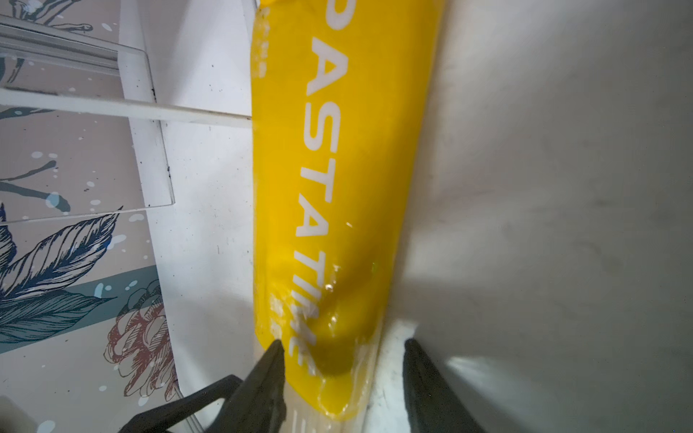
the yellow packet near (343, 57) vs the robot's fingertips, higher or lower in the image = higher
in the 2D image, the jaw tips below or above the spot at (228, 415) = above
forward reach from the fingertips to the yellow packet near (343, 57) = 2.2 cm
